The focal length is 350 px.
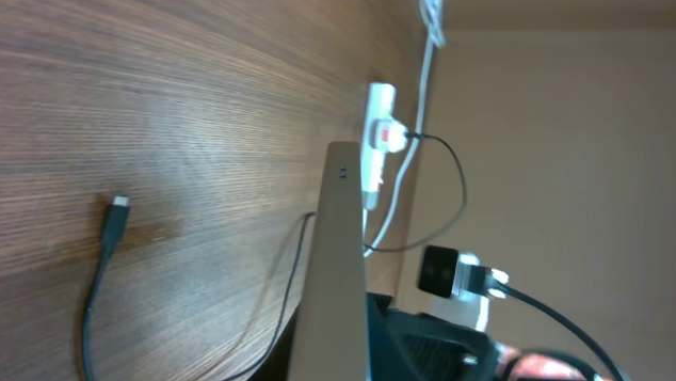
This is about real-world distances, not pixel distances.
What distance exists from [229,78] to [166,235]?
134 millimetres

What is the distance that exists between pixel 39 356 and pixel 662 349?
1.071 meters

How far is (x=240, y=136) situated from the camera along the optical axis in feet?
1.010

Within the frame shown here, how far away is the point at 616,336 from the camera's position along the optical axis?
0.779 meters

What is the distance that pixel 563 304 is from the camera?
819mm

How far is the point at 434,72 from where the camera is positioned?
88.1 centimetres

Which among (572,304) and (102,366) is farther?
(572,304)

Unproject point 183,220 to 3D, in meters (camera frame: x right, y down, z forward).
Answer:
(-0.120, 0.023, 0.269)

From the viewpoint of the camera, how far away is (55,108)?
18.1 centimetres

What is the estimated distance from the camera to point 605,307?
0.783 meters

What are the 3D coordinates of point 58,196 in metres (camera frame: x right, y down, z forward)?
(-0.154, 0.004, 0.189)

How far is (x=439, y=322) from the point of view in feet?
0.692

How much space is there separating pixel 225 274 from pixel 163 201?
10.5 centimetres

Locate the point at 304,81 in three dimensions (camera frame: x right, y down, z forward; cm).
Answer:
(-3.7, -12.0, 38.1)

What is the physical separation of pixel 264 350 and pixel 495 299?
69.6 cm

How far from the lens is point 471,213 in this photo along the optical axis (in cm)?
89.2

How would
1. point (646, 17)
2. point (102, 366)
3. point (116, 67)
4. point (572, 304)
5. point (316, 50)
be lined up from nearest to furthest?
point (116, 67) → point (102, 366) → point (316, 50) → point (646, 17) → point (572, 304)

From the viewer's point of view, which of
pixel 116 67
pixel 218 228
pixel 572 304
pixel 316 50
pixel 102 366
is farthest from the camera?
pixel 572 304

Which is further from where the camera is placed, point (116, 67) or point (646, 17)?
point (646, 17)

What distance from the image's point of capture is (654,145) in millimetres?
721

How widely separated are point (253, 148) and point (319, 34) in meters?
0.162

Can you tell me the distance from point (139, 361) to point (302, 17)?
34.0 cm
